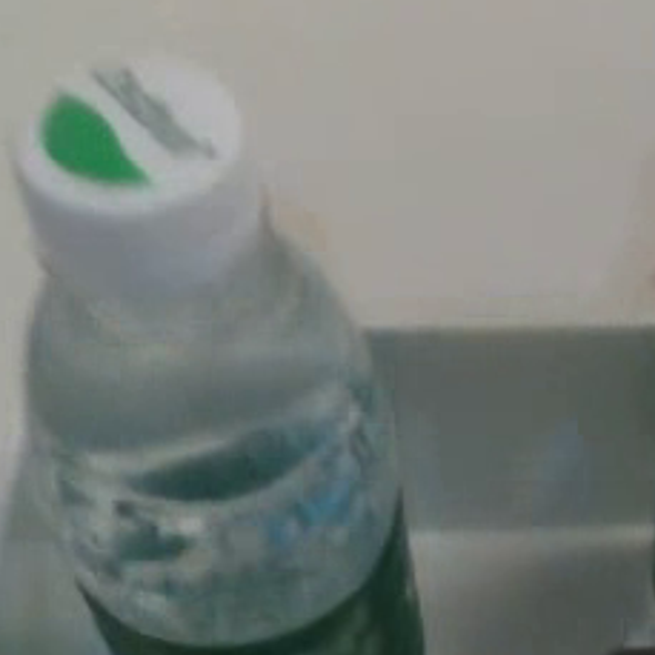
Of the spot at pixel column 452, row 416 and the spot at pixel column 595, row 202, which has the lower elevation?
The spot at pixel column 595, row 202 is lower.

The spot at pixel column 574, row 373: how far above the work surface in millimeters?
Its height is 64 mm.

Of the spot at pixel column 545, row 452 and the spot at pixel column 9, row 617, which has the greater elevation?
It's the spot at pixel column 9, row 617.

